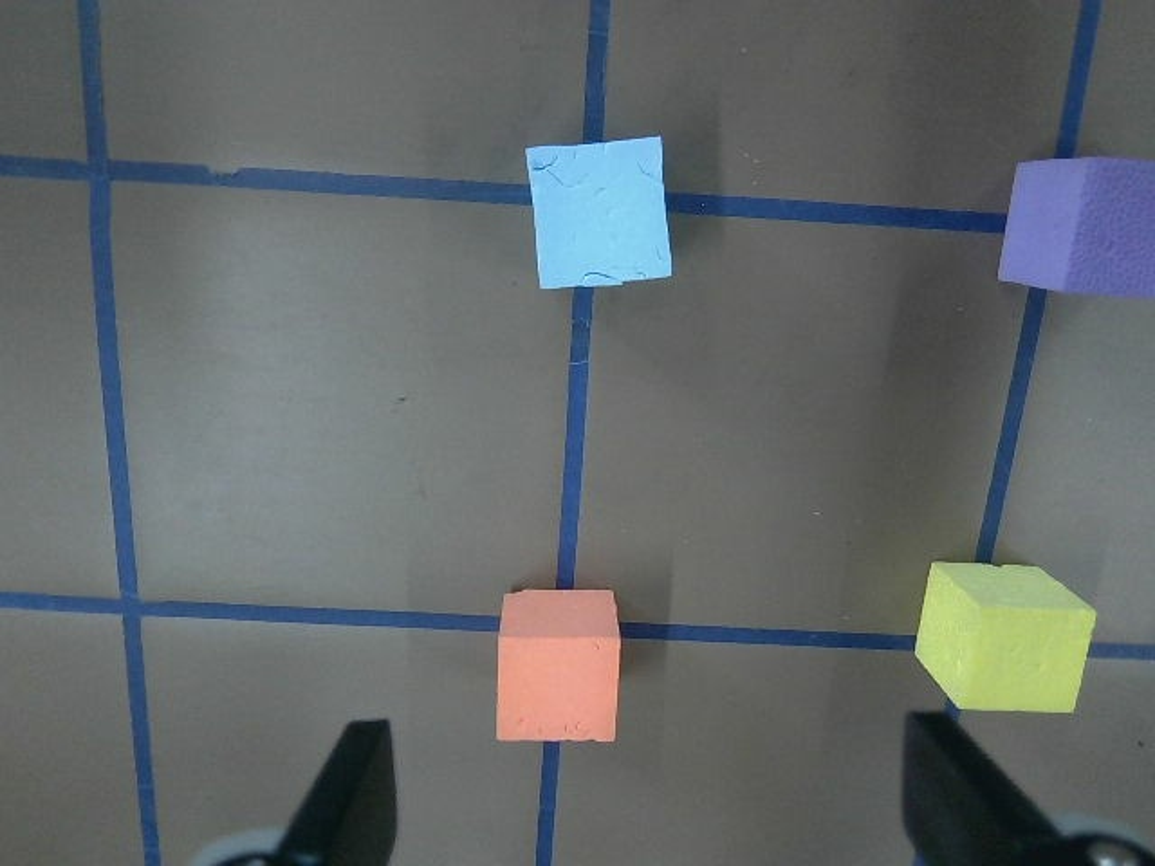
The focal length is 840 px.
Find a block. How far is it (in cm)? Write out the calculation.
Position in the image: (600, 193)
Edge pixels: (593, 145), (605, 284)
Apparent span = sqrt((605 - 593)**2 + (284 - 145)**2) = 140 px
Actual span ~ 5.9 cm
Distance from the camera = focal length * actual span / apparent span = 840 * 5.9 / 140 = 35.4 cm
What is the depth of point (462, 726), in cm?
49.5
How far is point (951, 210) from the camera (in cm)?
42.5
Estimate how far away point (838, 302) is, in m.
0.436
